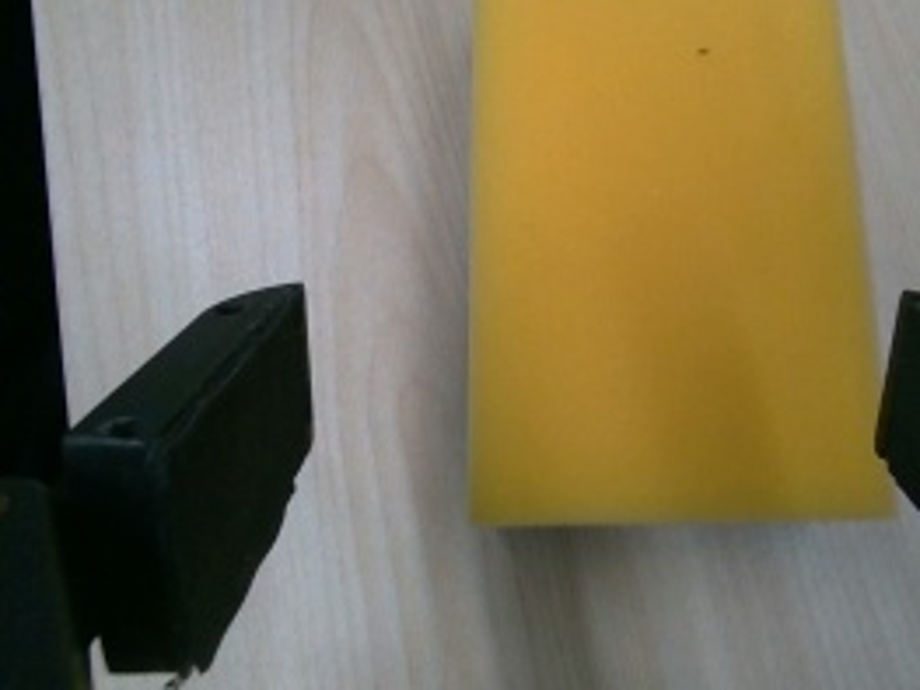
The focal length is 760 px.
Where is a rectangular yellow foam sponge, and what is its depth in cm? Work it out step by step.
Pixel: (673, 345)
Edges: (473, 227), (858, 227)
Apparent size = 858 - 473 = 385 px
True size ≈ 6.6 cm
Distance from the camera = focal length · true size / apparent size = 760 · 6.6 / 385 = 13.0 cm
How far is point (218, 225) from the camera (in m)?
0.167
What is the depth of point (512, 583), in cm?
14.9
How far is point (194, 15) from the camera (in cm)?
17.9
